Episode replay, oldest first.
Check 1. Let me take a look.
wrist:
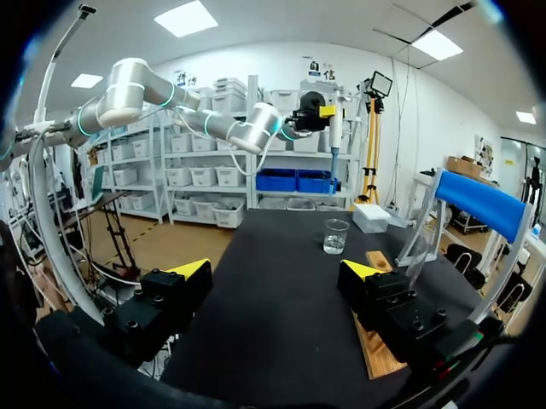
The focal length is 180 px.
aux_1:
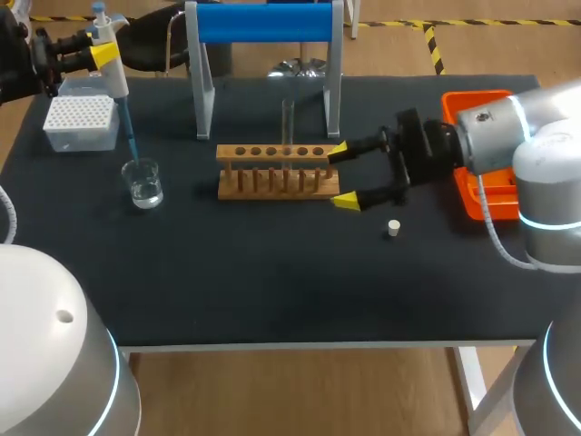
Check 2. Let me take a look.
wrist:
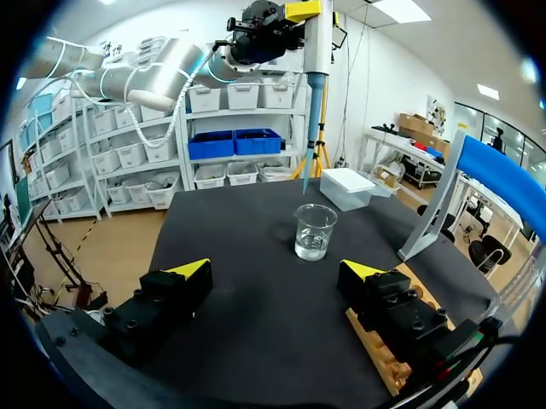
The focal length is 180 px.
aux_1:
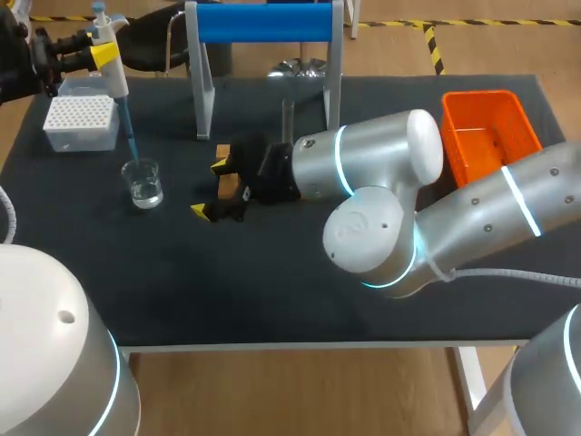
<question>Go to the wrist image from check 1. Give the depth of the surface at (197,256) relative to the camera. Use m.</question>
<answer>1.57 meters</answer>
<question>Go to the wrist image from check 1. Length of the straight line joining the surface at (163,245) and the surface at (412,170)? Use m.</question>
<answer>3.60 meters</answer>
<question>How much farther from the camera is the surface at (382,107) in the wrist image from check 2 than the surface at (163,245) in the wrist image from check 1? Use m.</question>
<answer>0.65 meters</answer>
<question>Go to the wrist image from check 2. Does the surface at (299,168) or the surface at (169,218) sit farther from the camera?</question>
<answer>the surface at (299,168)</answer>
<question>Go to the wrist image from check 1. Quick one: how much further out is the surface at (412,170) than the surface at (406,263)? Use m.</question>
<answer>1.86 meters</answer>
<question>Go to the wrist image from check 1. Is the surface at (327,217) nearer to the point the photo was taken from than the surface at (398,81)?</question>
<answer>yes</answer>
